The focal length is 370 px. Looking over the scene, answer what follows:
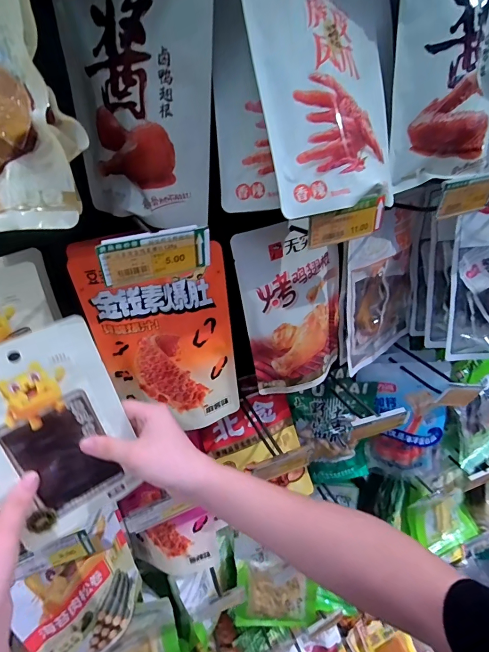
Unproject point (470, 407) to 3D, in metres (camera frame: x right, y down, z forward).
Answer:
(0.442, 0.159, 0.714)

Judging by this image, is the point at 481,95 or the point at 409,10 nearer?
the point at 409,10

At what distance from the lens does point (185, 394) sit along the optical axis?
47.8cm

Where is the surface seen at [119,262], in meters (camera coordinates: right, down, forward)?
(-0.102, -0.052, 0.300)

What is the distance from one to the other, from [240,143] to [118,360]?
294 mm

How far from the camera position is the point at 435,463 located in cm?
73.6

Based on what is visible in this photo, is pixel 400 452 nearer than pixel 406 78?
No

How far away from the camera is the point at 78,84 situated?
393mm

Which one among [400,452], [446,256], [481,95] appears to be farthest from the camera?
[400,452]

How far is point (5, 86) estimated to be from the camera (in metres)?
0.26

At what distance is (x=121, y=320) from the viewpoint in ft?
1.43

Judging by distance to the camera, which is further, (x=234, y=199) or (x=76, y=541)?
(x=76, y=541)

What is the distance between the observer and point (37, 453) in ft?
1.11

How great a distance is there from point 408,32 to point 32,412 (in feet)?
1.74

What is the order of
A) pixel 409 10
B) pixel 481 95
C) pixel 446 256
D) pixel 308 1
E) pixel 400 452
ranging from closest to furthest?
pixel 308 1, pixel 409 10, pixel 481 95, pixel 446 256, pixel 400 452

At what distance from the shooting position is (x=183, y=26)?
32.1cm

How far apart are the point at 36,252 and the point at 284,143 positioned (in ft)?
1.03

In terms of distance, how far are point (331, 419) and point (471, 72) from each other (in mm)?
538

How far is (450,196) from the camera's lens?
1.294ft

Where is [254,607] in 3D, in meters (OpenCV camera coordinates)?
(0.020, 0.567, 0.737)

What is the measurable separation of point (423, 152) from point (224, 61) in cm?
24.9

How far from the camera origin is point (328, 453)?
2.339 ft

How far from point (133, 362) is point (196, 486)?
184 millimetres
